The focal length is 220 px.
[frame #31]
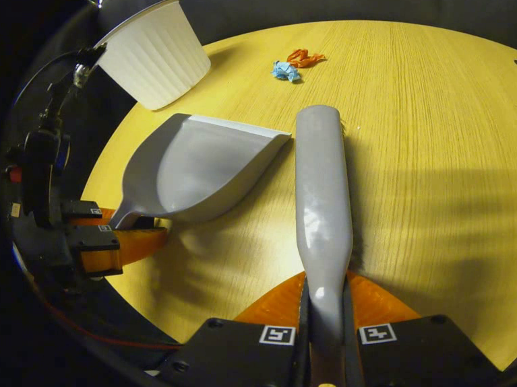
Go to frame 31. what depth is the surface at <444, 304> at approximately 10.3 centimeters
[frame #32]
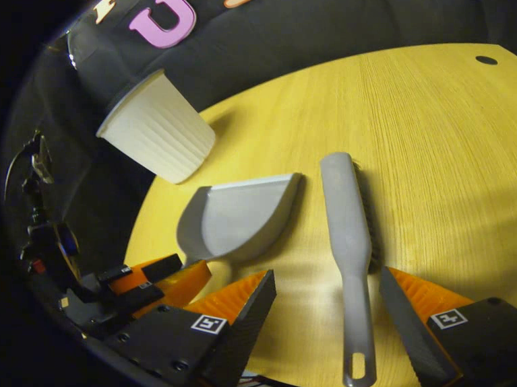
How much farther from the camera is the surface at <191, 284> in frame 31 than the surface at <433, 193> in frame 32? 6.7 centimeters
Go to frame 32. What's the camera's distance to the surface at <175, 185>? approximately 48.4 centimeters
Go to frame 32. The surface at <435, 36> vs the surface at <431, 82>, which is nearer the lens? the surface at <431, 82>
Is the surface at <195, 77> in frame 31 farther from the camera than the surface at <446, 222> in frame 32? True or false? true
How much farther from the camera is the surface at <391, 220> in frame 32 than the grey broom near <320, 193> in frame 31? 3.8 centimeters
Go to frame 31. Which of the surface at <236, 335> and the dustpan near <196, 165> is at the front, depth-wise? the surface at <236, 335>
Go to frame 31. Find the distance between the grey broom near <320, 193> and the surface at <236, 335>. approximately 10.2 centimeters
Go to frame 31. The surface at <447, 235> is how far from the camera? approximately 12.3 centimeters
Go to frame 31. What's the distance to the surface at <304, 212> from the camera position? approximately 12.9 centimeters
